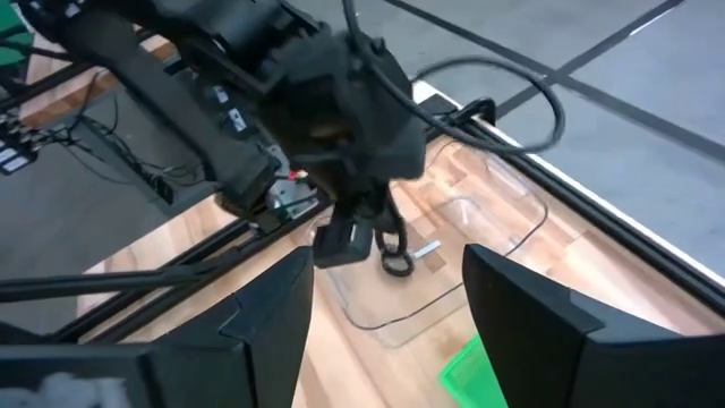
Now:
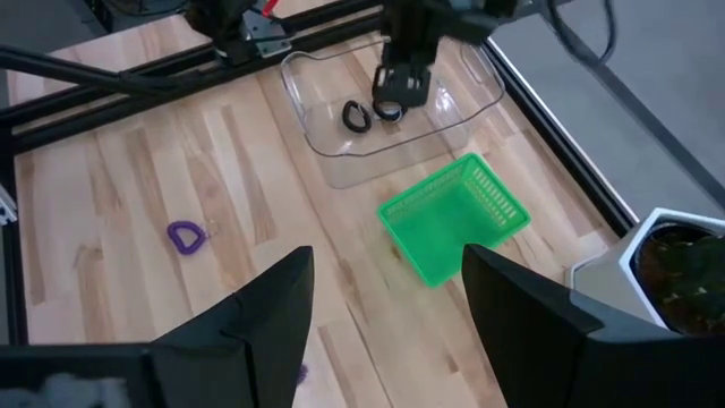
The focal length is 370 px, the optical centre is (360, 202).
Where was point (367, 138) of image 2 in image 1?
[412, 284]
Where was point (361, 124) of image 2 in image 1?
[403, 266]
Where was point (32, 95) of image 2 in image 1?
[96, 302]
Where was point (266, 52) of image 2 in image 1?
[296, 213]
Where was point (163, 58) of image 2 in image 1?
[205, 239]
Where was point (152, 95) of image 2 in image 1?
[196, 281]
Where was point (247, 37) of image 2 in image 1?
[276, 205]
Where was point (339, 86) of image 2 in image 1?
hidden
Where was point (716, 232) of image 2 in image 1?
out of view
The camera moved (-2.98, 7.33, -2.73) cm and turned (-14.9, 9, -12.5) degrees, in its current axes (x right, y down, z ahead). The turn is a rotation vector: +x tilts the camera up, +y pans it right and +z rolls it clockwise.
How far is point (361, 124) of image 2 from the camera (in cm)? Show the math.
In image 1: (403, 266)
Lens distortion: small
With the camera's turn undone = (403, 266) rotated by (14.9, -9, 12.5) degrees = (340, 171)
Parallax in y = 171 - 124 = 47 px
Pixels from centre = 171 - 202 = -31 px
Depth = (focal length * move down - pixels from centre * move ahead) / parallax = (370 * 7.33 - (-31) * (-2.73)) / 47 = (2712.1 - 84.63) / 47 = 2627.47 / 47 = 55.9 cm
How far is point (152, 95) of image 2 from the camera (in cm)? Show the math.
In image 1: (196, 281)
Lens distortion: small
With the camera's turn undone = (196, 281) rotated by (14.9, -9, 12.5) degrees = (119, 140)
Parallax in y = 140 - 95 = 45 px
Pixels from centre = 140 - 202 = -62 px
Depth = (focal length * move down - pixels from centre * move ahead) / parallax = (370 * 7.33 - (-62) * (-2.73)) / 45 = (2712.1 - 169.26) / 45 = 2542.84 / 45 = 56.5 cm
